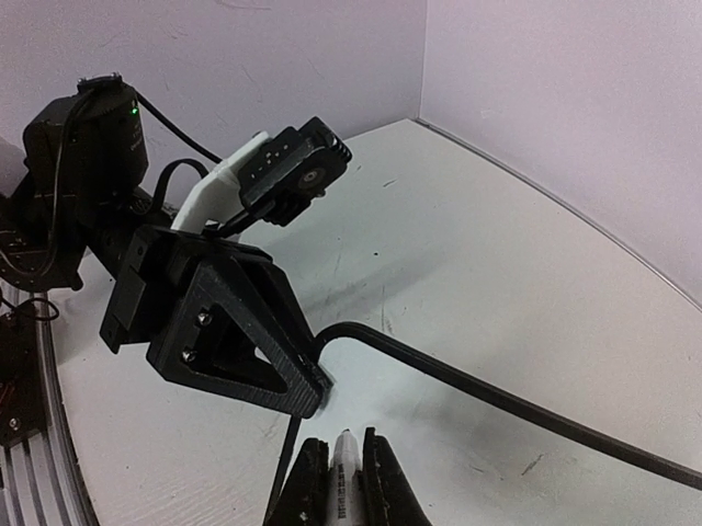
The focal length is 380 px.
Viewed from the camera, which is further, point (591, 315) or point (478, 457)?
point (591, 315)

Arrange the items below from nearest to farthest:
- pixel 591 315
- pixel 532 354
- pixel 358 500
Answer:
pixel 358 500, pixel 532 354, pixel 591 315

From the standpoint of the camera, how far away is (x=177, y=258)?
158 millimetres

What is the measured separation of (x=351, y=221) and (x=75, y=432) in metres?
0.42

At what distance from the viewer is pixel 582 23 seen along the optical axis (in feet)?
1.25

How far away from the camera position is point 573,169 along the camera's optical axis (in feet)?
1.69

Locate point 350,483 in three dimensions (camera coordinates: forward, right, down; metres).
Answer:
(0.076, 0.002, 0.050)

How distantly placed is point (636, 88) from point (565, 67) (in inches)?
4.56

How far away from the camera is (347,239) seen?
0.47 m

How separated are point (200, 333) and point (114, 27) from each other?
42.6 cm

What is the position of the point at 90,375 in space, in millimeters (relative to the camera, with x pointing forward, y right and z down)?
(337, -275, 122)

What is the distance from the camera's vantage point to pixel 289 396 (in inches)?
6.16

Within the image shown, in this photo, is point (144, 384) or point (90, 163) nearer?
point (90, 163)

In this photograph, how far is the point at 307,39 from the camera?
514 mm

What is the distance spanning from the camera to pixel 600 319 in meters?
0.37

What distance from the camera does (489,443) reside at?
13.1 cm

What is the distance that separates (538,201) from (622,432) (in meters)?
0.36
